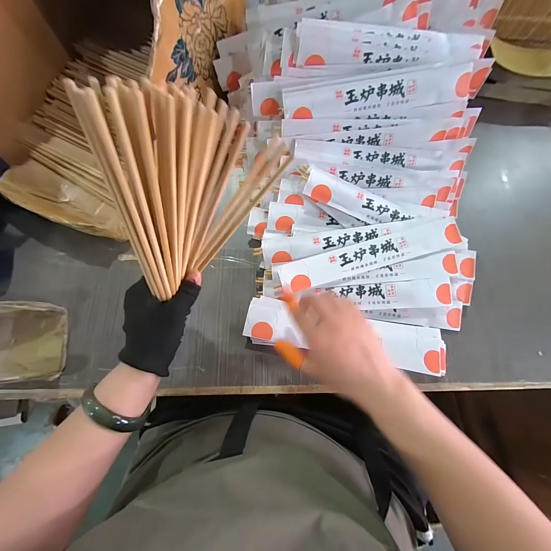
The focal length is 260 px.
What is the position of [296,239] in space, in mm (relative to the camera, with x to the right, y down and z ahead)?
(32, -56, 402)

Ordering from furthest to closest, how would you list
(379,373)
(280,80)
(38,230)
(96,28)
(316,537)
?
(96,28) → (38,230) → (280,80) → (379,373) → (316,537)

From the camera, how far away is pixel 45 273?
16.31 inches

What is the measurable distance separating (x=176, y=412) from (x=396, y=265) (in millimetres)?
395

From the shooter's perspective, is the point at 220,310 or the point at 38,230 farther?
the point at 38,230

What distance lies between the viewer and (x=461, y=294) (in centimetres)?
40.0

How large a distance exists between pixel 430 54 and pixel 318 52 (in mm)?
165

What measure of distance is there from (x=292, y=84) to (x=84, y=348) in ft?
1.626

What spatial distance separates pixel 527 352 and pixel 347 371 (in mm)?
343

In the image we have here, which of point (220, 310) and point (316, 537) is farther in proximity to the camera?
point (220, 310)

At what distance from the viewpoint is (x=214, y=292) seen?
16.23 inches

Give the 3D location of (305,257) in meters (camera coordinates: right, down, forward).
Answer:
(0.046, -0.028, 0.404)

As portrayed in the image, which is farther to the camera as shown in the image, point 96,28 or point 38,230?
point 96,28

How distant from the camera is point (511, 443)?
0.586m

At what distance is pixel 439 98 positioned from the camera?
0.398 meters

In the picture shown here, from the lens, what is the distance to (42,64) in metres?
0.474

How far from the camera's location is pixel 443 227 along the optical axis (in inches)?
15.65

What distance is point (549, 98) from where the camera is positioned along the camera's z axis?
0.549m

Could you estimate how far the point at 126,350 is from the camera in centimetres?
27.7

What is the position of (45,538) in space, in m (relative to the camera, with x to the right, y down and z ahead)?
(-0.192, 0.220, 0.219)

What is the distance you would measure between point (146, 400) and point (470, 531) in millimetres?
326

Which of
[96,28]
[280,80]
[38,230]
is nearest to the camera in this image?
[280,80]

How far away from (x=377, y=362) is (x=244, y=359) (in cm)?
18.8
